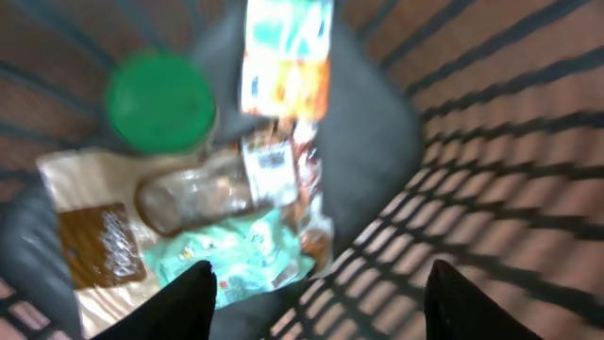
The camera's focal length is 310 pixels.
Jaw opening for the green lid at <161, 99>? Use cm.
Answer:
6.6 cm
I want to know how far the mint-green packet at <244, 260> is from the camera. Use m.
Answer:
0.243 m
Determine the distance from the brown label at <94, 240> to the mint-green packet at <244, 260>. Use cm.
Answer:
12.5 cm
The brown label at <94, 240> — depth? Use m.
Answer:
0.248 m
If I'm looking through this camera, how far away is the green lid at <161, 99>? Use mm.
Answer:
194 mm
